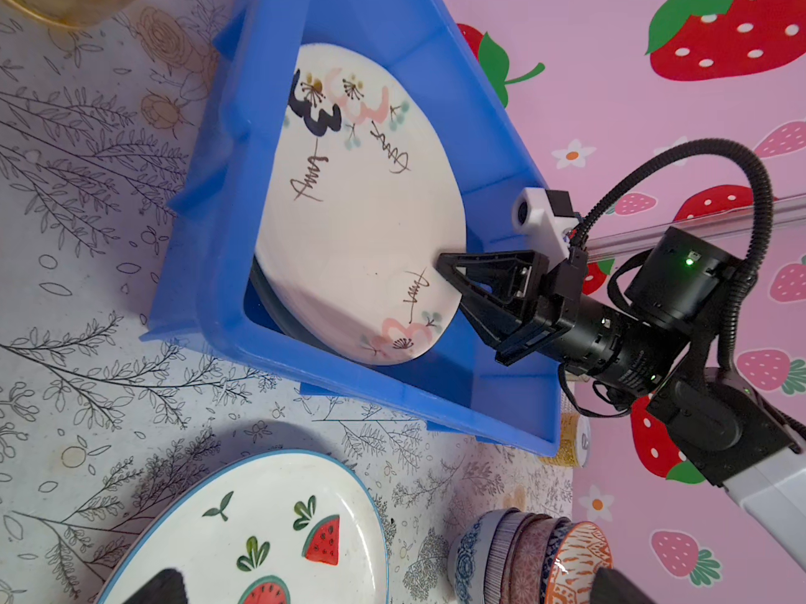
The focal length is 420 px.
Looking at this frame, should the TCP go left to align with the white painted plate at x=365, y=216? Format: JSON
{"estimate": true}

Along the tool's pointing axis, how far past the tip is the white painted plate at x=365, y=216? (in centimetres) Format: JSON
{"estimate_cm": 24.7}

